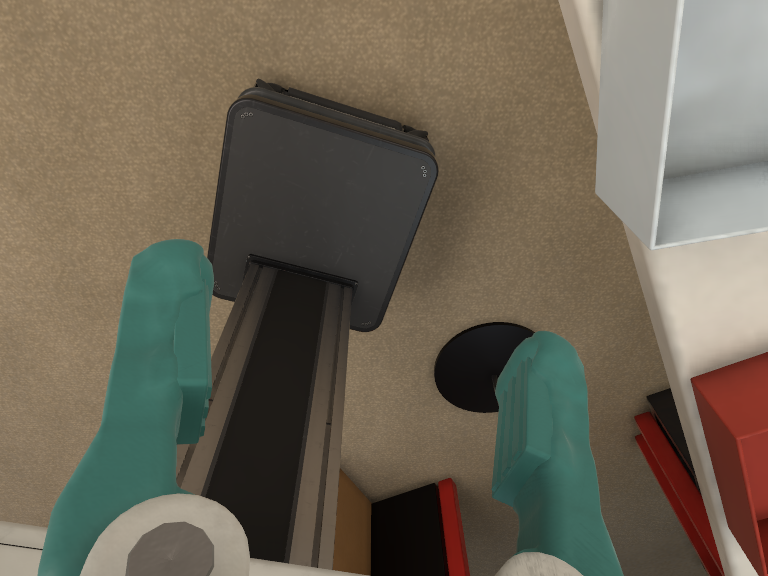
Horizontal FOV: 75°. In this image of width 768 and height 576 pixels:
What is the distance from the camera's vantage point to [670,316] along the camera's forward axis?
0.532 metres

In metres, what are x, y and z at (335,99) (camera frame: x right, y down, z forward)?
(-0.108, -0.421, 1.113)

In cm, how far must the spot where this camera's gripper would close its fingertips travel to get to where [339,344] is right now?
79.0

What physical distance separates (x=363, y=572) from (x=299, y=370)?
1151 mm

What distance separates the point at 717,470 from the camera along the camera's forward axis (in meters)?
0.646

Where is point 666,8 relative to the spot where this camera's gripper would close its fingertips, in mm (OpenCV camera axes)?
(168, -170, 166)

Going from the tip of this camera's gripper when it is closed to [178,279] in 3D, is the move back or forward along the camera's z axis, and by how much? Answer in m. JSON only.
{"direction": "back", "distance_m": 0.025}

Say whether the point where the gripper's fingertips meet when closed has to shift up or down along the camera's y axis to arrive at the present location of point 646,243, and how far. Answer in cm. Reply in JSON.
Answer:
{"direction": "up", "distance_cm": 4.1}

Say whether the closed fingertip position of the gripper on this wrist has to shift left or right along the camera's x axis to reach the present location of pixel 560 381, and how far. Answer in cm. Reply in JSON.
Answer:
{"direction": "right", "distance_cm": 4.4}

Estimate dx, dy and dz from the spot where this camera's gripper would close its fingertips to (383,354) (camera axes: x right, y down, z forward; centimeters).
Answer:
(0.3, 19.3, 139.3)

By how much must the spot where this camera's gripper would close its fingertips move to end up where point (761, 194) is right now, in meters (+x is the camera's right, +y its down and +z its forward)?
(0.300, -0.082, 0.269)

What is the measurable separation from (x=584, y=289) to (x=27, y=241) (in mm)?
1494

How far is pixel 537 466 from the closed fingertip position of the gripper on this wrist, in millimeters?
51

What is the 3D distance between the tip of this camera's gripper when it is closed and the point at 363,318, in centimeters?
101.6

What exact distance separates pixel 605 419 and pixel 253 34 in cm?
154.7

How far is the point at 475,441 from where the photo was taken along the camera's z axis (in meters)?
1.733

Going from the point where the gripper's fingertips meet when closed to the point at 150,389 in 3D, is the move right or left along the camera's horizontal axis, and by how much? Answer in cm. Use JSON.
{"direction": "left", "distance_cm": 3.2}

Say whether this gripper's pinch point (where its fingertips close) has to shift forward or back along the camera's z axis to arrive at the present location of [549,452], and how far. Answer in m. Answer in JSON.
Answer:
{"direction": "back", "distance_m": 0.030}

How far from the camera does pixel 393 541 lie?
1.731 meters

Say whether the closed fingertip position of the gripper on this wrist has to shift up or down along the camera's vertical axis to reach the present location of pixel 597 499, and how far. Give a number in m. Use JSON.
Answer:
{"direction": "down", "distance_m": 0.029}
